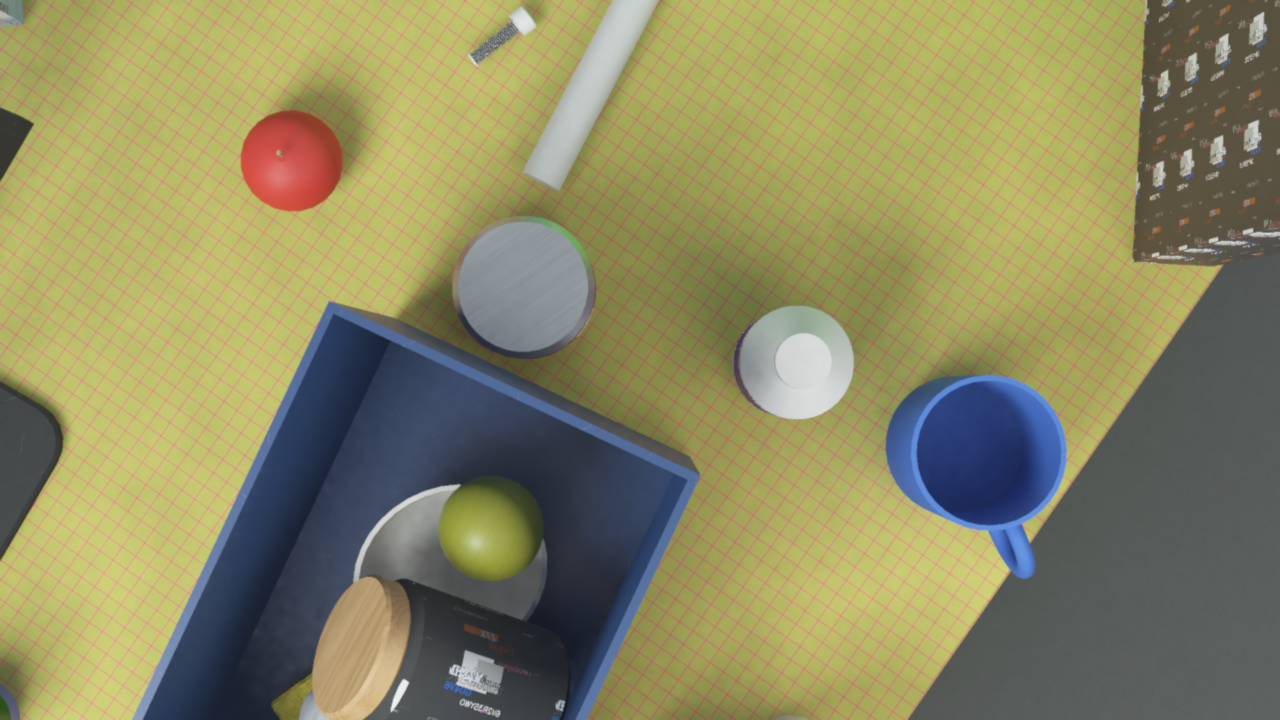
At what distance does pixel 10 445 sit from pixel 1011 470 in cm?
60.8

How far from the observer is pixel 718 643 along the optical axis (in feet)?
3.535

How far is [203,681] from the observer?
980 mm

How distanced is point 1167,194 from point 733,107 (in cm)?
26.2

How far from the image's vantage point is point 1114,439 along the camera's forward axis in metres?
1.800

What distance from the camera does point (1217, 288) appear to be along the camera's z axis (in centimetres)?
180.1

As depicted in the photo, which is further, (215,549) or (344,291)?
(344,291)

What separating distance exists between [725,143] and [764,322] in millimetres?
151

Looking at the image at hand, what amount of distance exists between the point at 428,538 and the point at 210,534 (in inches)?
5.79

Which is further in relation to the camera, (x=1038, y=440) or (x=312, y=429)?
(x=1038, y=440)

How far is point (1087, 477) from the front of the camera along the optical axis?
180.0 centimetres

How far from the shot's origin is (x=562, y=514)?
1076mm

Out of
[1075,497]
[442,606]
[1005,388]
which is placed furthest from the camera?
[1075,497]

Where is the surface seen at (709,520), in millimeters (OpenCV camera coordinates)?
(42, 98, 1079)

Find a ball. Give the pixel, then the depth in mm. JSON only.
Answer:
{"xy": [490, 528], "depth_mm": 954}

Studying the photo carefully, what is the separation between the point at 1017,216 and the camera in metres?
1.080

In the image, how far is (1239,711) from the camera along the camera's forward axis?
179.6 centimetres

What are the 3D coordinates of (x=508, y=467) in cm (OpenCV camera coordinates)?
(-8.0, 6.5, 107.7)

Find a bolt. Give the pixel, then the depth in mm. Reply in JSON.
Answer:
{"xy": [510, 30], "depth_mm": 1072}
